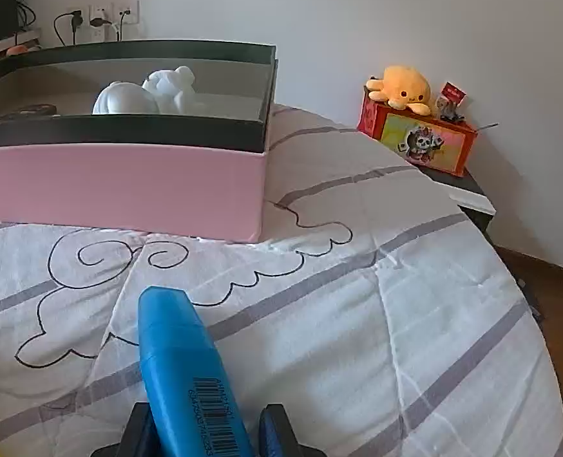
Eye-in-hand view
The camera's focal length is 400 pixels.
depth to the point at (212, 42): 339 mm
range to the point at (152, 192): 168 mm
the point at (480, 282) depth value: 185 mm
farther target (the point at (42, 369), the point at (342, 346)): the point at (342, 346)
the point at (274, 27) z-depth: 1112 mm
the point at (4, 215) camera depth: 174 mm
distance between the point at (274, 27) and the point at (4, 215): 1129 mm
